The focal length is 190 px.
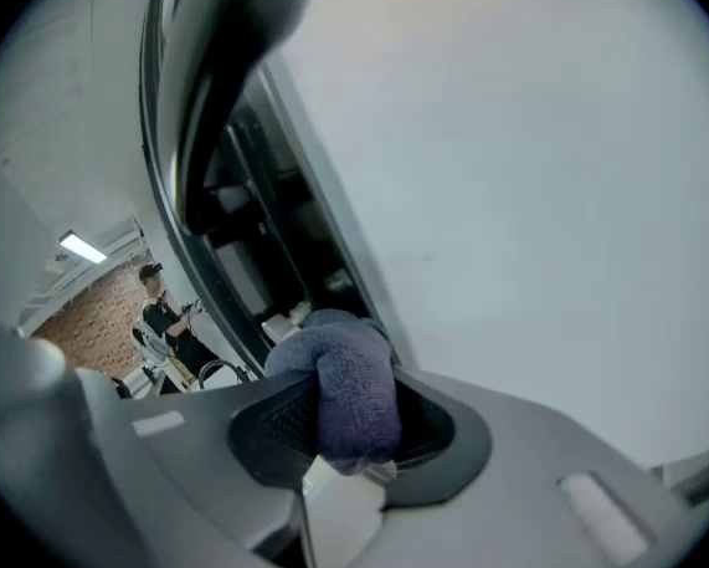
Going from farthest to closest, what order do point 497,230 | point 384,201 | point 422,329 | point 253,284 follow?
point 253,284
point 422,329
point 384,201
point 497,230

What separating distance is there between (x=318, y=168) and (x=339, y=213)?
0.026 meters

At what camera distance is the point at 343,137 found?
72 mm

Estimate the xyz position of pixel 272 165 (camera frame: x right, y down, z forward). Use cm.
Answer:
(-4.7, -6.6, 9.1)

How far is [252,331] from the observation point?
167 millimetres

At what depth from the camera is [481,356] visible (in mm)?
91

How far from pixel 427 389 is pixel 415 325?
0.132 feet

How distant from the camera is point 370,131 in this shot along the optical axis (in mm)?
65

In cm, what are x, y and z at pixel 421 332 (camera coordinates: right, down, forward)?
(4.0, 2.9, 10.7)

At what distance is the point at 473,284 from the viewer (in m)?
0.075

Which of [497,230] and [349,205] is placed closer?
[497,230]

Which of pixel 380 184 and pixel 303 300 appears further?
pixel 303 300

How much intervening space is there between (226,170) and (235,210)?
1.19 inches

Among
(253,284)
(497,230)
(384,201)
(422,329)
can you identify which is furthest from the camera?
(253,284)

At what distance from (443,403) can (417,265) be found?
0.062 m

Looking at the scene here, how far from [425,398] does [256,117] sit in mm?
167

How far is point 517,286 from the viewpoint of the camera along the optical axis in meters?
0.063

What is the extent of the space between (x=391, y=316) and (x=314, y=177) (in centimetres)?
9.0

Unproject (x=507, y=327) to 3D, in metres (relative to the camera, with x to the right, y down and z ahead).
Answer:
(0.074, 0.022, 0.074)

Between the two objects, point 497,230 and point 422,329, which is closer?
point 497,230

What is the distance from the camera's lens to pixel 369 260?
100mm

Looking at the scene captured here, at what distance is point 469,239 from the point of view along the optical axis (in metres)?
0.067

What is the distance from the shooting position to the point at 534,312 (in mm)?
63
